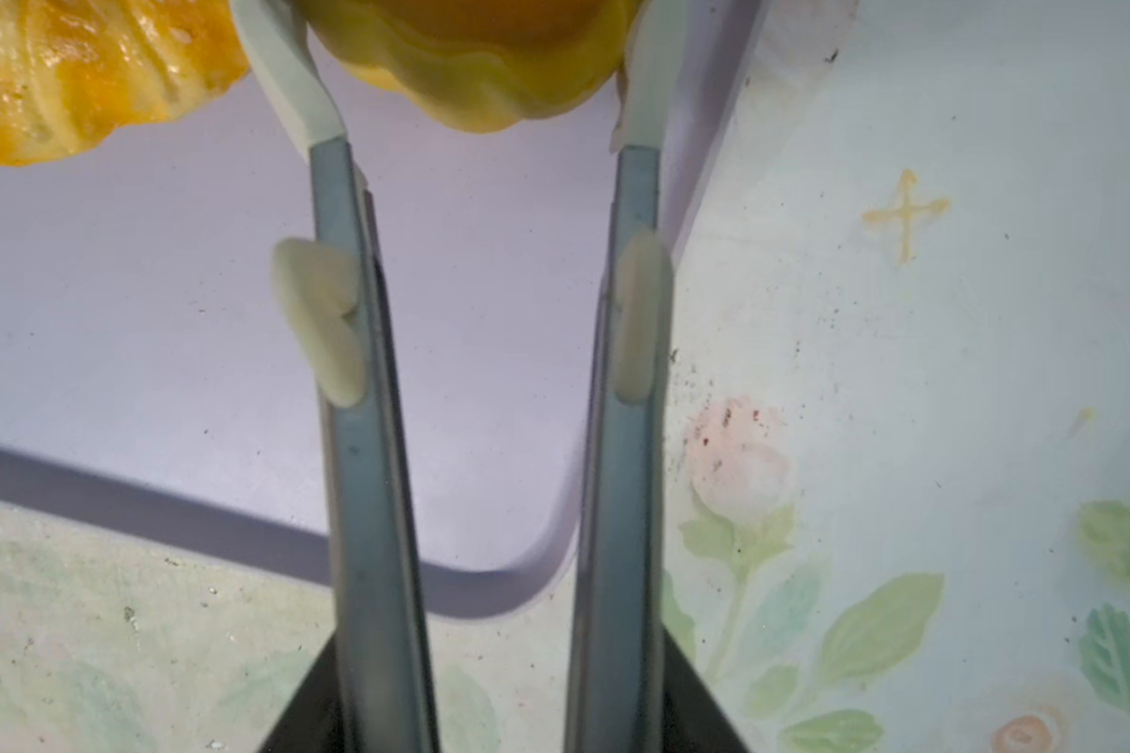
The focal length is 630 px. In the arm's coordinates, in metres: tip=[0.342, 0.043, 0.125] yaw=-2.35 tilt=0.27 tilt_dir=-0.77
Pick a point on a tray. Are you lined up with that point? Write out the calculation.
Tray: pixel (15, 336)
Going straight down, the gripper lands at: (482, 386)
Gap right in the picture: about -0.143 m
Gap up in the picture: about 0.017 m
Picture right, in the arm's axes = (cos(yaw), sin(yaw)) = (cos(-2.35), sin(-2.35)) = (-0.703, -0.711)
Picture up, in the arm's axes = (-sin(yaw), cos(yaw)) = (0.711, -0.703)
Move = gap right * picture right + gap up * picture up = -0.143 * (-0.703, -0.711) + 0.017 * (0.711, -0.703) = (0.113, 0.090) m
New position = tip + move = (0.342, 0.043) + (0.113, 0.090) = (0.455, 0.133) m
Length of the move = sqrt(0.113^2 + 0.090^2) = 0.144 m
Lined up (within 0.02 m)? 0.144 >= 0.02, so no
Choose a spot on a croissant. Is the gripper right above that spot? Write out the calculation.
Croissant: pixel (2, 12)
Going straight down, the gripper lands at: (482, 386)
Gap right in the picture: about -0.091 m
Gap up in the picture: about 0.094 m
Picture right, in the arm's axes = (cos(yaw), sin(yaw)) = (cos(-2.35), sin(-2.35)) = (-0.703, -0.711)
Picture up, in the arm's axes = (-sin(yaw), cos(yaw)) = (0.711, -0.703)
Move = gap right * picture right + gap up * picture up = -0.091 * (-0.703, -0.711) + 0.094 * (0.711, -0.703) = (0.131, -0.001) m
New position = tip + move = (0.342, 0.043) + (0.131, -0.001) = (0.473, 0.042) m
Length of the move = sqrt(0.131^2 + (-0.001)^2) = 0.131 m
Lined up (within 0.02 m)? 0.131 >= 0.02, so no
